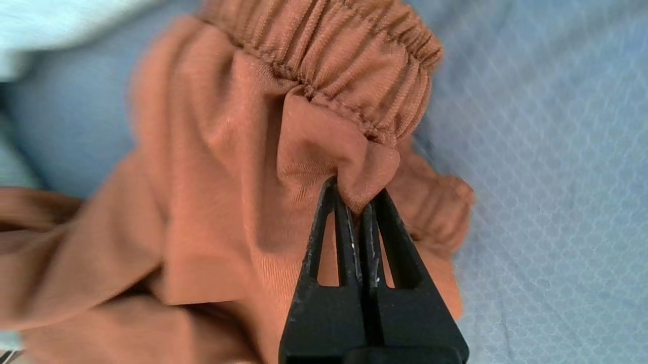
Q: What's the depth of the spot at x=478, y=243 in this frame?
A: It's 194 millimeters away.
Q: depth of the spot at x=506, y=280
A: It's roughly 198 millimeters from the lens.
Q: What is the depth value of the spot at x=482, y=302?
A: 205 millimeters.
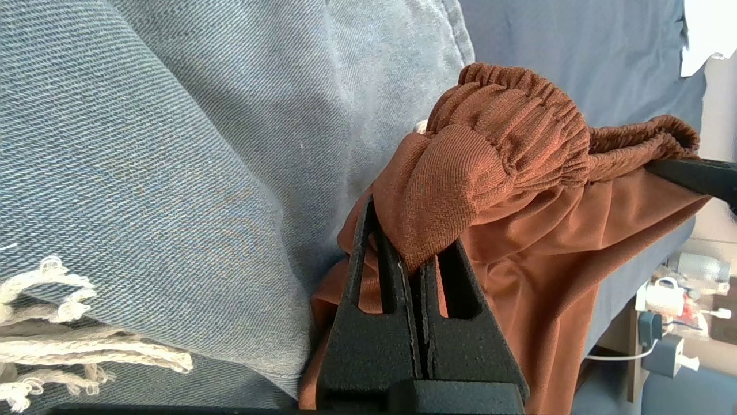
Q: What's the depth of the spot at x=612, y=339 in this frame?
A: It's 1185 millimeters away.
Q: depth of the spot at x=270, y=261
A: It's roughly 175 millimeters from the lens.
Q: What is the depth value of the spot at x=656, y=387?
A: 1315 millimeters.
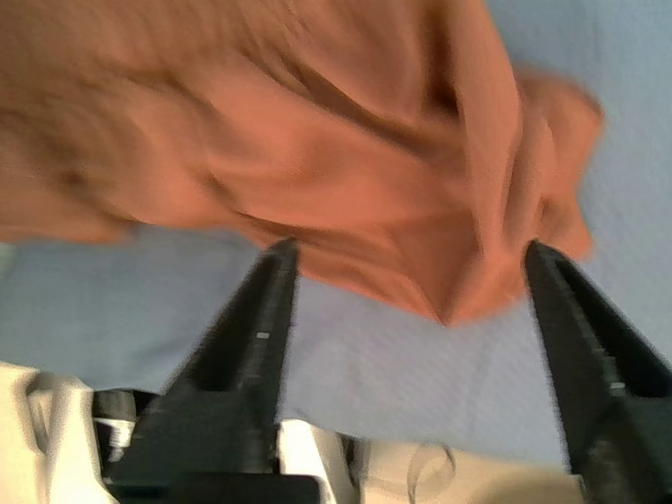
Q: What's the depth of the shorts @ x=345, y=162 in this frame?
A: It's 233 millimeters away.
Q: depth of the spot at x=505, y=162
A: It's roughly 216 millimeters from the lens.
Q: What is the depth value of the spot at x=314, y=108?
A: 224 millimeters.
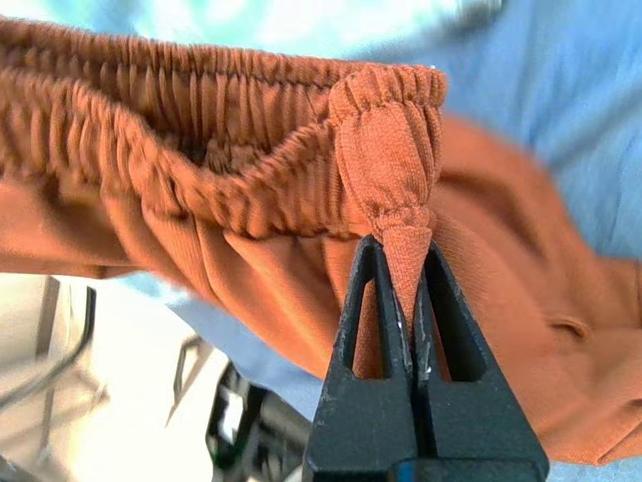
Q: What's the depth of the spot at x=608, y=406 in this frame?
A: It's 200 millimeters away.
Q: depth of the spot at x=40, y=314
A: It's roughly 1564 millimeters from the lens.
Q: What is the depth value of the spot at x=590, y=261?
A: 235 millimeters.
